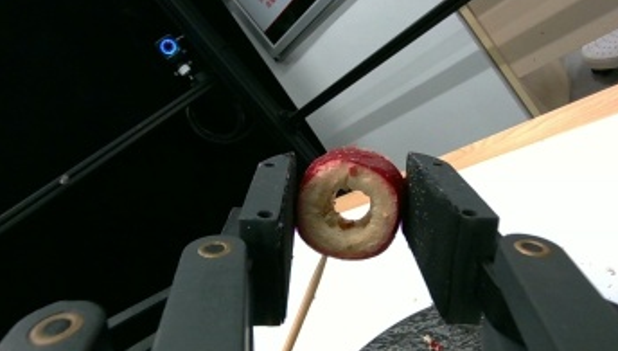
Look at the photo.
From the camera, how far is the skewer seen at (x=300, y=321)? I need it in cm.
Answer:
40
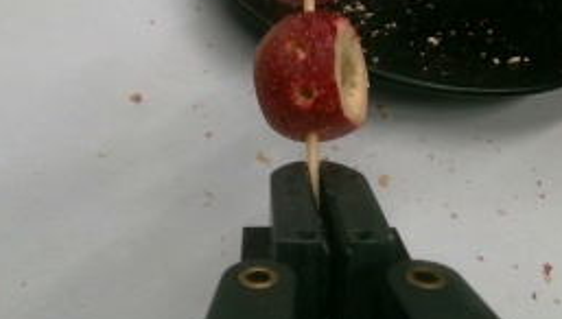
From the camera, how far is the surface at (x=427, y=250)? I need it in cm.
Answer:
15
